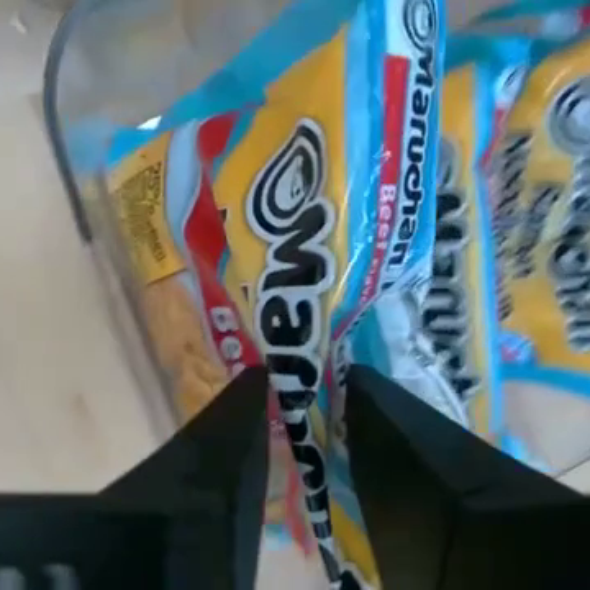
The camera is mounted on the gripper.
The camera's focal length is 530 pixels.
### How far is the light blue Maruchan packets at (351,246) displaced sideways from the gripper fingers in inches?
0.2 inches right.

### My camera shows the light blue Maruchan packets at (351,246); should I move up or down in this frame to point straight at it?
Up.

